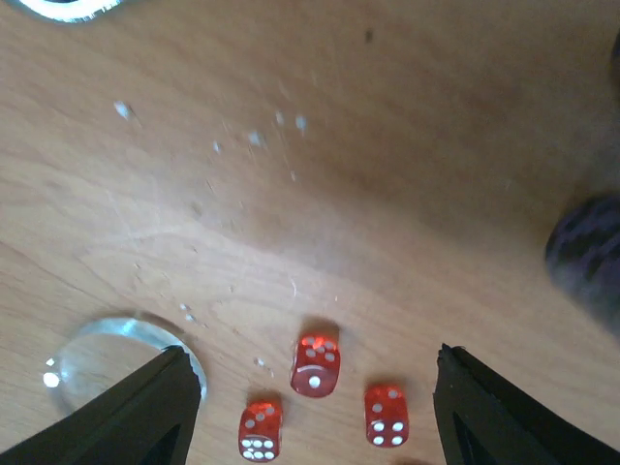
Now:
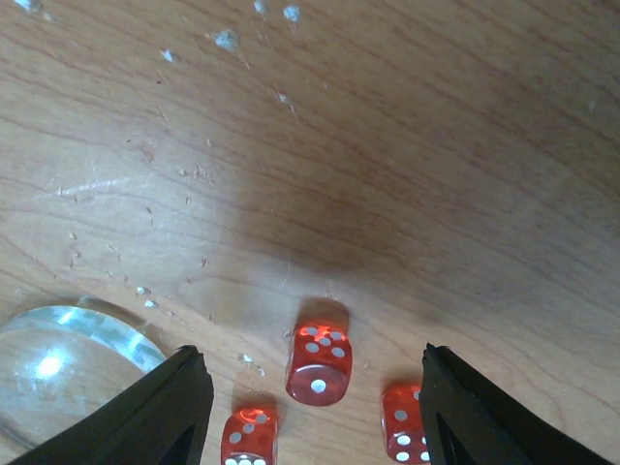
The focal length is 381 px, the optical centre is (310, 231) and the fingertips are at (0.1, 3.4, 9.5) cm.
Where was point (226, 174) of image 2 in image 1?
[252, 226]
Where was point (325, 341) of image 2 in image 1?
[321, 349]
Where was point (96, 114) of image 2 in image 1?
[163, 184]
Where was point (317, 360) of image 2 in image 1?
[313, 362]
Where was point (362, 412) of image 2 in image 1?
[349, 407]
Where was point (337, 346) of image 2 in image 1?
[329, 352]
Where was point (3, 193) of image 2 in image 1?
[91, 235]
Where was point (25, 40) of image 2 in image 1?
[120, 135]
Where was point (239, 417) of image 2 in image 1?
[253, 408]
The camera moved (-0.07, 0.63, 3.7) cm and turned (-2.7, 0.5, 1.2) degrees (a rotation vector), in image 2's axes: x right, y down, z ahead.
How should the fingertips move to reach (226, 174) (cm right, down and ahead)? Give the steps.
In image 1: (252, 226)
Lens distortion: small
Corrected for the turn = (252, 226) rotated by (2.7, -0.5, -1.2) degrees = (248, 209)
Shift in y = 209 - 174 = 35 px
Pixels from centre = 209 - 231 = -22 px
Depth = (focal length * move down - pixels from centre * move ahead) / shift = (381 * 0.63 - (-22) * 3.7) / 35 = (240.03 - (-81.4)) / 35 = 321.43 / 35 = 9.2 cm
Right of the camera = (x - centre x) * depth / focal length = (226 - 310) * 9.2 / 381 = -2.0 cm
Down from the camera = (y - centre y) * depth / focal length = (174 - 231) * 9.2 / 381 = -1.4 cm
From the fingertips = (right, down, depth) - fingertips = (-2.0, -1.4, 9.2) - (0.1, 3.4, 9.5) = (-2.1, -4.8, -0.3) cm
If I closed now, would that point be between the fingertips? no
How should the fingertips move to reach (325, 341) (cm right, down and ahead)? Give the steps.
In image 1: (321, 349)
Lens distortion: small
Corrected for the turn = (321, 349) rotated by (2.7, -0.5, -1.2) degrees = (320, 329)
Shift in y = 329 - 341 = -12 px
Pixels from centre = 329 - 231 = 98 px
Depth = (focal length * move down - pixels from centre * move ahead) / shift = (381 * 0.63 - 98 * 3.7) / (-12) = (240.03 - 362.6) / (-12) = -122.57 / (-12) = 10.2 cm
Right of the camera = (x - centre x) * depth / focal length = (325 - 310) * 10.2 / 381 = 0.4 cm
Down from the camera = (y - centre y) * depth / focal length = (341 - 231) * 10.2 / 381 = 2.9 cm
From the fingertips = (right, down, depth) - fingertips = (0.4, 2.9, 10.2) - (0.1, 3.4, 9.5) = (0.3, -0.5, 0.7) cm
If I closed now, would that point be between the fingertips? maybe
